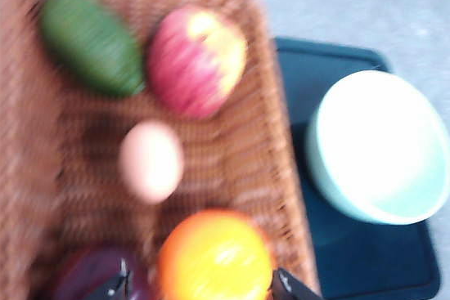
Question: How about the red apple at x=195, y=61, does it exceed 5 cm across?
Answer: yes

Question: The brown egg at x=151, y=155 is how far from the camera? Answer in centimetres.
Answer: 26.1

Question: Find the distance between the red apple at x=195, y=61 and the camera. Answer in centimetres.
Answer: 25.6

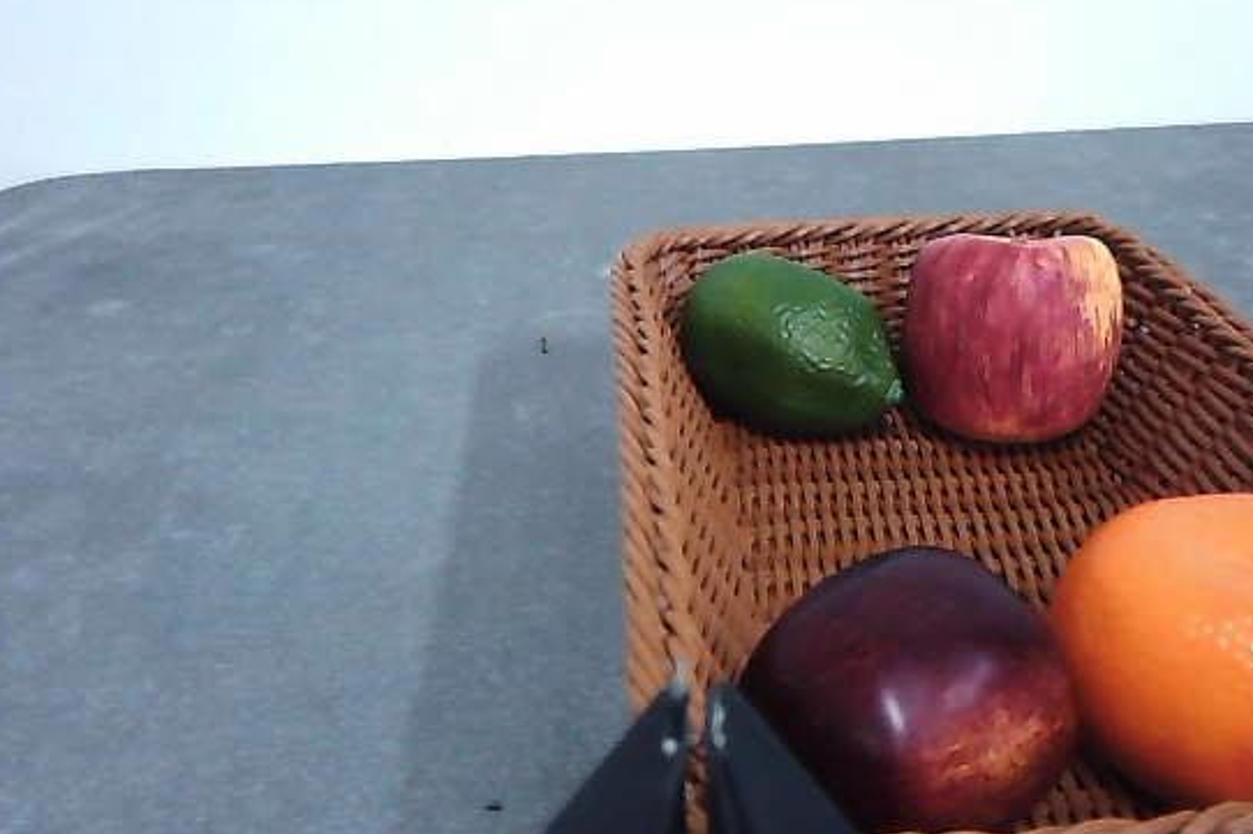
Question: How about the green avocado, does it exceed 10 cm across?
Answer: no

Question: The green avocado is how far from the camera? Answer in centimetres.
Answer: 34.6

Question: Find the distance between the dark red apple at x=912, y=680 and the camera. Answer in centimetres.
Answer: 19.7

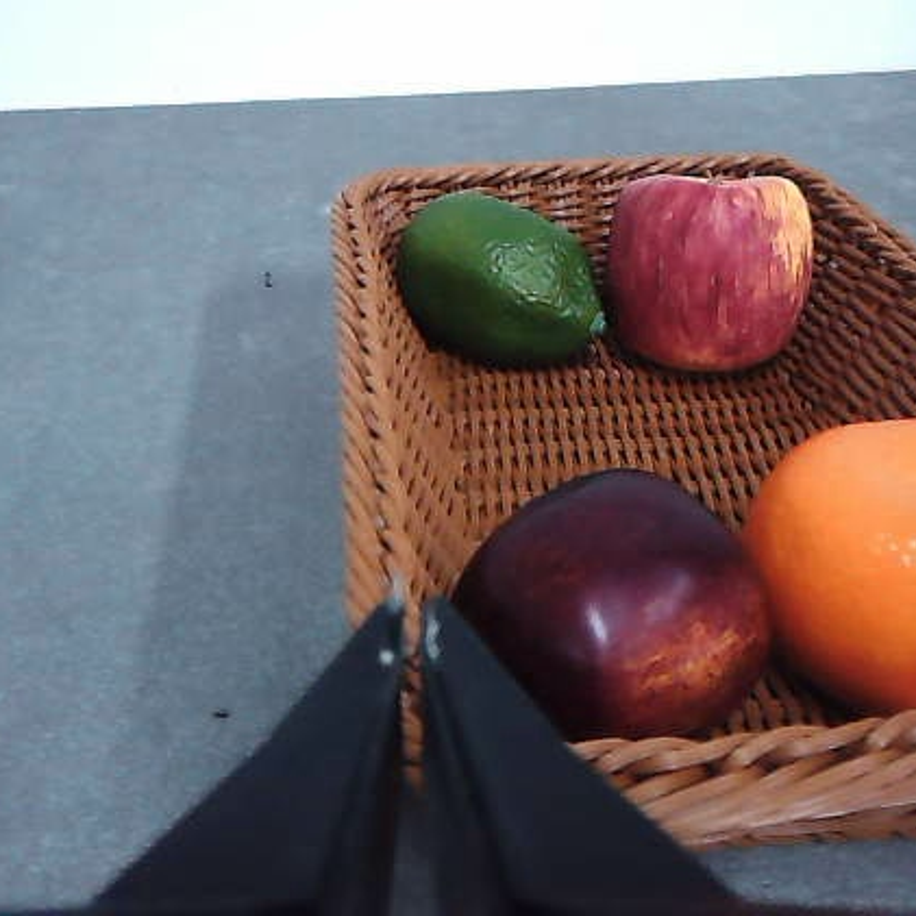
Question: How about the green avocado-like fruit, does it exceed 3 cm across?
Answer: yes

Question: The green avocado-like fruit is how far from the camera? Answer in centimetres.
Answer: 34.6

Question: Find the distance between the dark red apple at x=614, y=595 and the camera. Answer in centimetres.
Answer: 19.7

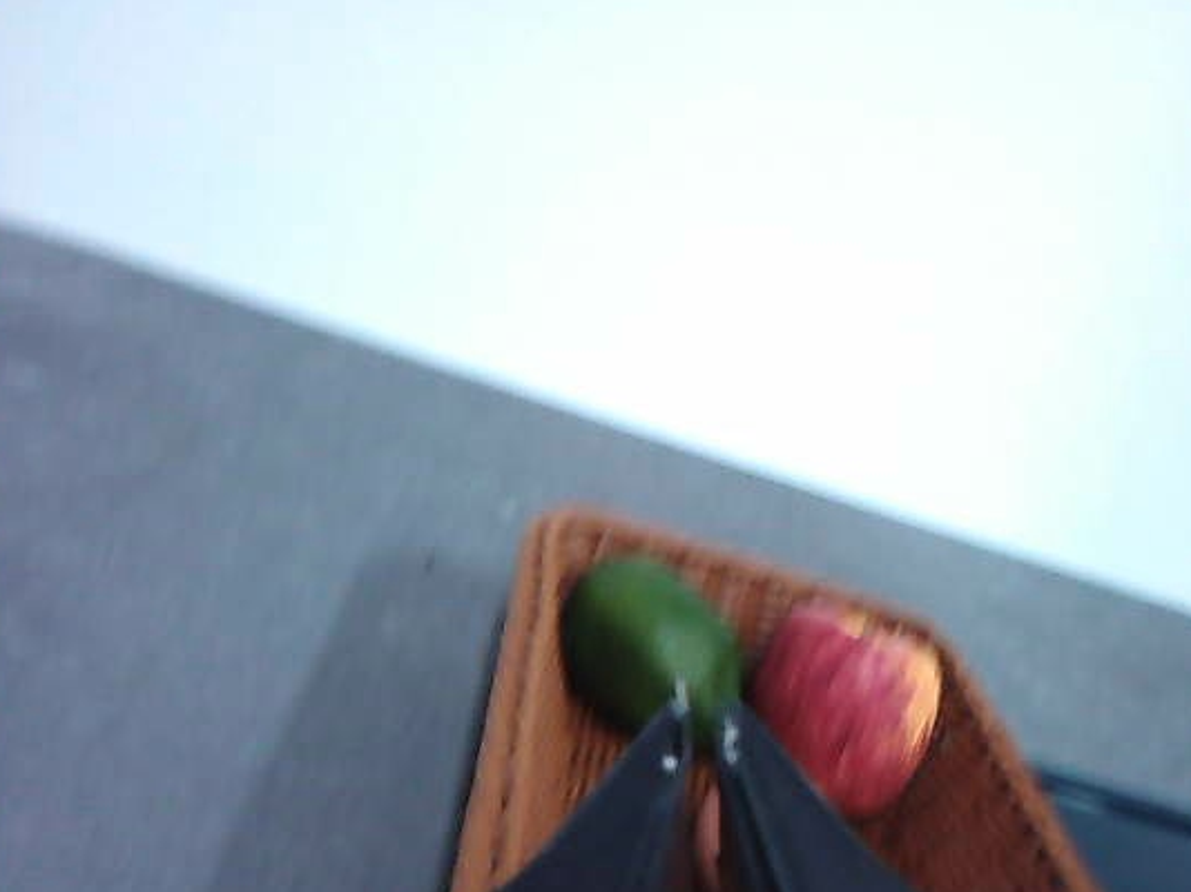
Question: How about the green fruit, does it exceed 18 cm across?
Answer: no

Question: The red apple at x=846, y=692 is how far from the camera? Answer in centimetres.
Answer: 36.4

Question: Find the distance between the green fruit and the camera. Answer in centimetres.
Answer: 37.3

